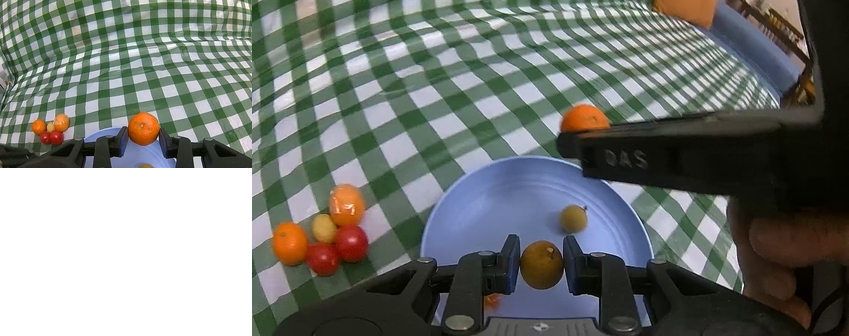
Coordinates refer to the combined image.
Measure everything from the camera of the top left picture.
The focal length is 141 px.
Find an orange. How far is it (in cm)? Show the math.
Position in the image: (143, 128)
Opposite edges: (136, 144), (150, 114)
Apparent size = sqrt((150 - 136)^2 + (144 - 114)^2) = 33 px
Actual size: about 3.3 cm
Distance = focal length * actual size / apparent size = 141 * 3.3 / 33 = 14.1 cm
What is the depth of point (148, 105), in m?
0.302
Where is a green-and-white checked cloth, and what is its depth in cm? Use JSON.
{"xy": [163, 55], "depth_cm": 40.3}
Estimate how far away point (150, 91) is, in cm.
32.6
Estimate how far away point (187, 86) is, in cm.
32.8
